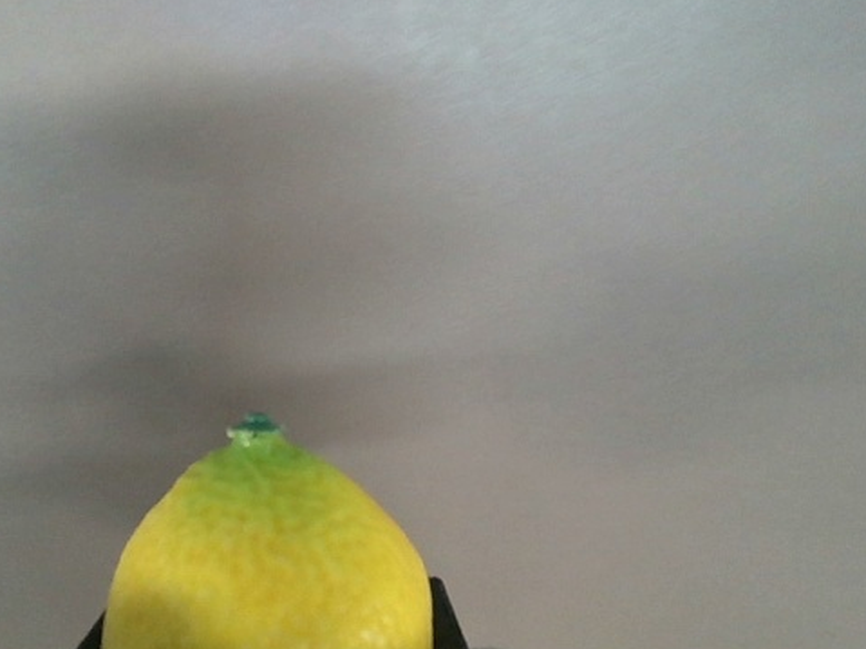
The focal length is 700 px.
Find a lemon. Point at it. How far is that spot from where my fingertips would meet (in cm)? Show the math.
Where the fingertips would meet: at (283, 604), depth ≈ 16.4 cm
Lemon: at (266, 646), depth ≈ 10.3 cm
Ahead = object depth - fingertip depth = 10.3 - 16.4 = -6.1 cm
Right of the fingertips ≈ 0.1 cm
Down from the fingertips ≈ -1.6 cm
Straight-line distance = √(ahead² + right² + down²) = √((-6.1)² + 0.1² + (-1.6)²) = 6.3 cm
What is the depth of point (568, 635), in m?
0.316
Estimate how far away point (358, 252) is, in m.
0.255
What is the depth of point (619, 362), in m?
0.266
